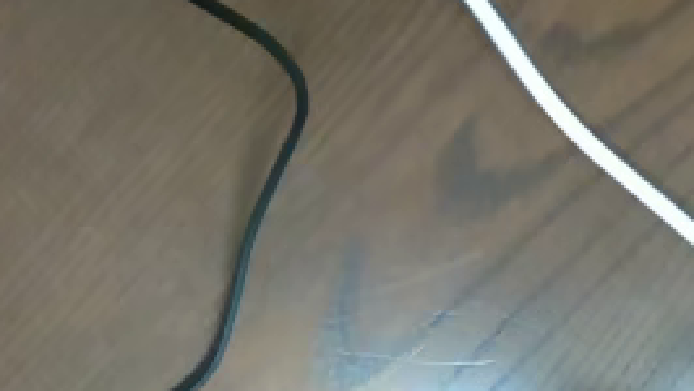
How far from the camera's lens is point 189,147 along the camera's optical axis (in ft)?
1.223

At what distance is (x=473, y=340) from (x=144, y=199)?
154 mm

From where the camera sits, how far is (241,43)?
14.61 inches

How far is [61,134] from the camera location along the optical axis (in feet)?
1.232

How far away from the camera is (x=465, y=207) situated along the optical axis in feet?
1.201

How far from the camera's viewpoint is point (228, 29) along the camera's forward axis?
37.1 centimetres

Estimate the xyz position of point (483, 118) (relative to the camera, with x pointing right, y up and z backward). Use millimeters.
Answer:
(60, 34, -365)

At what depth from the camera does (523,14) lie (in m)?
0.364

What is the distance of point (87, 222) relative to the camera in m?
0.375

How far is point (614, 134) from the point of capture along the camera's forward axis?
362 millimetres

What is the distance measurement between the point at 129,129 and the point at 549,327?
200 mm

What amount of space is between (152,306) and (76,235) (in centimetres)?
4.4

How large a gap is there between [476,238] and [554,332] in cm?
5.4

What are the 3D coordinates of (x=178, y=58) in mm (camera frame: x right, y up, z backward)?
(-70, 59, -373)

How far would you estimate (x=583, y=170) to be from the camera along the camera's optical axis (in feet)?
1.190

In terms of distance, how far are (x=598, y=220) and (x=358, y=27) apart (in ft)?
0.440

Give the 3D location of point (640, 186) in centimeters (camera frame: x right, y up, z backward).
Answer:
(12.9, 0.4, -36.0)

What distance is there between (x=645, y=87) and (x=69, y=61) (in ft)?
0.817
